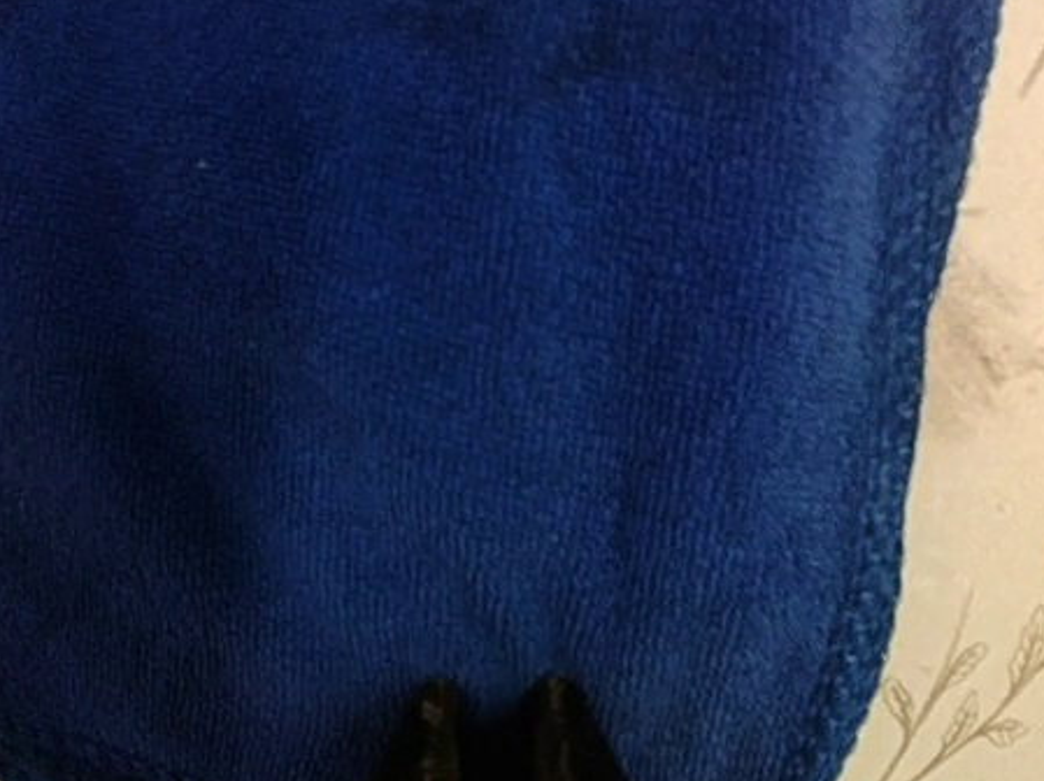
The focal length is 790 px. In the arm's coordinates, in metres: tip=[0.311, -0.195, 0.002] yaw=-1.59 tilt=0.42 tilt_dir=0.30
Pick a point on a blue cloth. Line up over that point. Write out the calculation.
Blue cloth: at (426, 173)
Going straight down, the gripper lands at: (499, 716)
Error right in the picture ~ -0.008 m
Error up in the picture ~ 0.069 m
Picture right, in the arm's axes = (cos(yaw), sin(yaw)) = (cos(-1.59), sin(-1.59)) = (-0.019, -1.000)
Picture up, in the arm's axes = (-sin(yaw), cos(yaw)) = (1.000, -0.019)
Move = error right * picture right + error up * picture up = -0.008 * (-0.019, -1.000) + 0.069 * (1.000, -0.019) = (0.069, 0.007) m
New position = tip + move = (0.311, -0.195) + (0.069, 0.007) = (0.380, -0.188) m
Length of the move = sqrt(0.069**2 + 0.007**2) = 0.069 m
Already lined up (within 0.02 m)? 0.069 >= 0.02, so no
